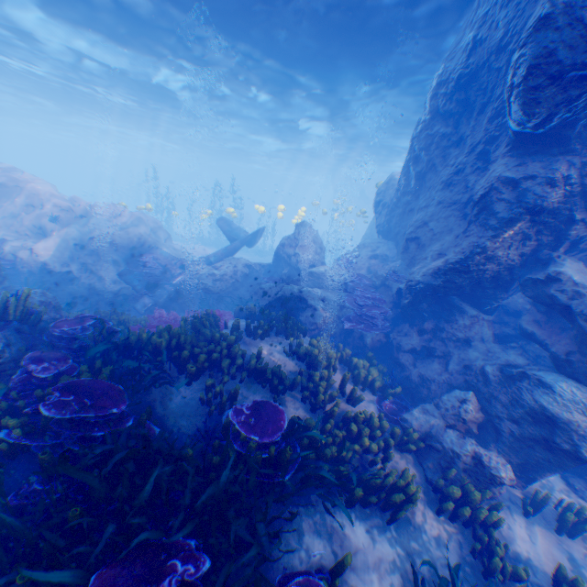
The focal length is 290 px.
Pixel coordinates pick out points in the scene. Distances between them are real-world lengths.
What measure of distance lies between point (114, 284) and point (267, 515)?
13.7m

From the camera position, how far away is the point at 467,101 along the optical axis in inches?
365

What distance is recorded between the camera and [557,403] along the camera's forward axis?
604 cm

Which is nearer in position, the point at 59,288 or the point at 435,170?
the point at 435,170

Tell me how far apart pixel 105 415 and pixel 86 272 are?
485 inches

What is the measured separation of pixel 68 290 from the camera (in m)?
13.8

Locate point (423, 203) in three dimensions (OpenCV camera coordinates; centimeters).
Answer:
(508, -354, 1148)

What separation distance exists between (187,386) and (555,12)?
9.87 metres

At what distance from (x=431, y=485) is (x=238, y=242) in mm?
15585

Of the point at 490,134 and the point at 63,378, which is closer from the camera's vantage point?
the point at 63,378

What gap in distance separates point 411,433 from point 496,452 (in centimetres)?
189

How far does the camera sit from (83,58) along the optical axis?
60.1ft

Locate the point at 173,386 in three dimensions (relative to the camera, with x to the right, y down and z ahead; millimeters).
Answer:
(-2619, 2037, 6422)

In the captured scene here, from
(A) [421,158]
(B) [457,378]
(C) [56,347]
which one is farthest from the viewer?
(A) [421,158]

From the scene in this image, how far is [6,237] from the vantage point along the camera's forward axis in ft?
48.8

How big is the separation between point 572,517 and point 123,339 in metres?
10.2

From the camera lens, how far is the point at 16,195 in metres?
15.8

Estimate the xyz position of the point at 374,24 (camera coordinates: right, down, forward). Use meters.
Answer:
(3.04, -10.09, 11.00)

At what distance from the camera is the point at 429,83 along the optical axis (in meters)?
14.7

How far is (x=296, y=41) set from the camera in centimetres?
1293

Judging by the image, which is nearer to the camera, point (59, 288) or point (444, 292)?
point (444, 292)

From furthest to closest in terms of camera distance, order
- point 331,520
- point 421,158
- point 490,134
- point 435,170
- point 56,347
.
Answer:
1. point 421,158
2. point 435,170
3. point 490,134
4. point 56,347
5. point 331,520

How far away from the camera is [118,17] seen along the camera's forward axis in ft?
43.5
